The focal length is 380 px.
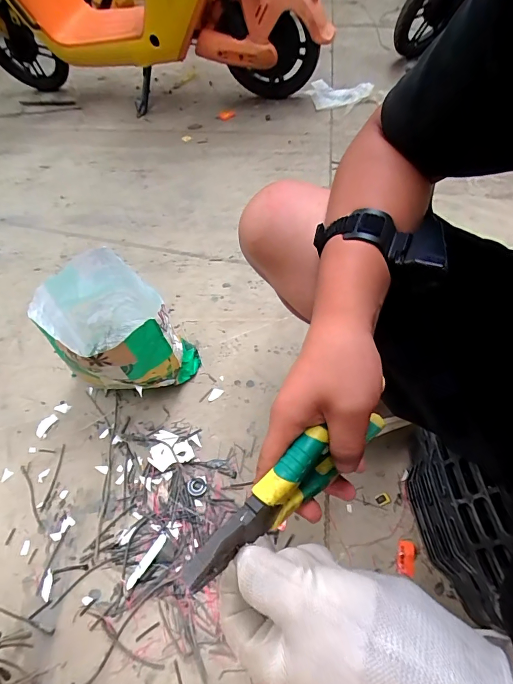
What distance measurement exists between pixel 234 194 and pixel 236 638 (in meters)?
1.204

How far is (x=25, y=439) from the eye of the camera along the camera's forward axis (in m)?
0.794

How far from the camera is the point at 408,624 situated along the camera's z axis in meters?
0.190

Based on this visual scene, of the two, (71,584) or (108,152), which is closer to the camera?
(71,584)

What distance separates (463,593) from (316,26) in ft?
5.408

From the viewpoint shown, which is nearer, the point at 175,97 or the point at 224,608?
the point at 224,608

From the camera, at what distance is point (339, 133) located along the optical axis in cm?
137.6

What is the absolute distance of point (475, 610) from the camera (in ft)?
1.753

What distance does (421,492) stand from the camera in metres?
0.637

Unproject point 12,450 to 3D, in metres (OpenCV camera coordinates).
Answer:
(-0.497, 0.221, 0.782)

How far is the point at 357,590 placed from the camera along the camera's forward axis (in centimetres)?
19.9

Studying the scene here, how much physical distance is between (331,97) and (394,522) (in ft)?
5.071

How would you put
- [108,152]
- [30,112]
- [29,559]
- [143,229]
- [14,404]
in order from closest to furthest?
1. [29,559]
2. [14,404]
3. [143,229]
4. [108,152]
5. [30,112]

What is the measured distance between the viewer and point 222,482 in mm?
715

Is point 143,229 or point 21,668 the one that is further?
point 143,229

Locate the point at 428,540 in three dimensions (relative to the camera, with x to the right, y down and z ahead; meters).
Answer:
(0.276, 0.319, 0.617)

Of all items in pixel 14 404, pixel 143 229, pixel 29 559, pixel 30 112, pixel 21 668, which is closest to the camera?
pixel 21 668

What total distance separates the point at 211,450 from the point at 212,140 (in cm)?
119.8

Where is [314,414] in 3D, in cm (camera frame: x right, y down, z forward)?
(3.9, 4.9, 26.1)

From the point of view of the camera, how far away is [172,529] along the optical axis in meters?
0.670

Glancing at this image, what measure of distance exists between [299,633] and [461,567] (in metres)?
0.476

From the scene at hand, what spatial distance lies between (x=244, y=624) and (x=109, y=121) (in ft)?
5.989

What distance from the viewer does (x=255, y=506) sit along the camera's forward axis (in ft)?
0.810
